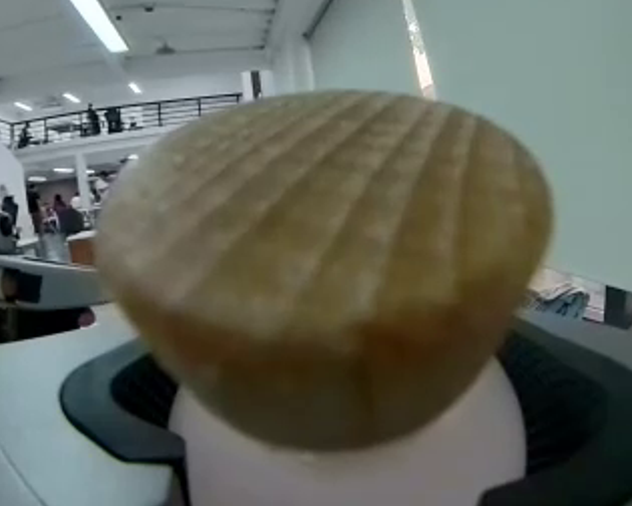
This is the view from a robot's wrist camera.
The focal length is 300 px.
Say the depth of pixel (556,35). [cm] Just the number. 60.0
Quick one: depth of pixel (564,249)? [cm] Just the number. 89.3
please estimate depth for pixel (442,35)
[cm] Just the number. 105.4
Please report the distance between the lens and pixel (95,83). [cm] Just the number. 307.0
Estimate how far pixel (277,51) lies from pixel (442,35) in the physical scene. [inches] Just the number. 107.4
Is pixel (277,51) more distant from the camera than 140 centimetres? Yes
